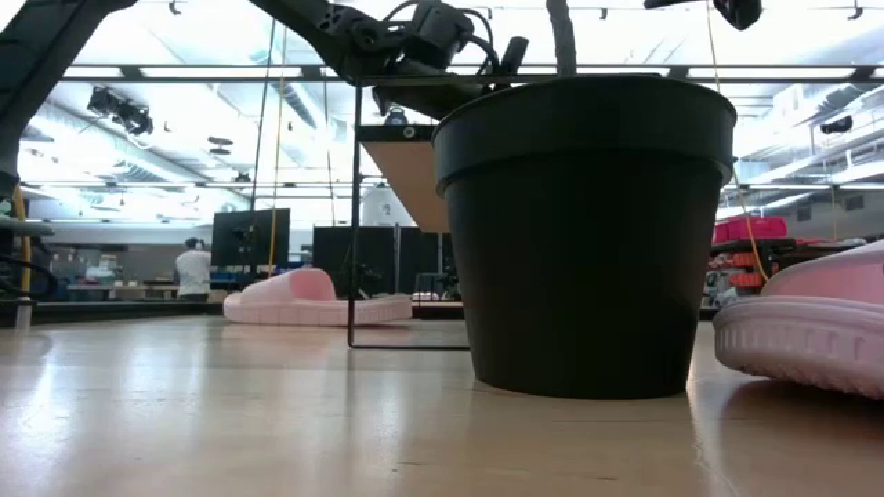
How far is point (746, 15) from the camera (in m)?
0.487
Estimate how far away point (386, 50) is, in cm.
50.7
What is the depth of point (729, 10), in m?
0.513
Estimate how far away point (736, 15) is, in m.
0.485
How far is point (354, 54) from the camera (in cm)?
48.8
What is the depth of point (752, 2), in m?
0.474
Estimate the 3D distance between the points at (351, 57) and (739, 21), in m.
0.425
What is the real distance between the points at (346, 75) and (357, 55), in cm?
4.5
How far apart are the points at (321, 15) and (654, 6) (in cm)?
36.2
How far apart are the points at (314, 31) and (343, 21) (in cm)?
3.4
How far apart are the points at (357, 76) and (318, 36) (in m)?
0.057
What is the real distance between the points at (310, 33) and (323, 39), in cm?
2.2
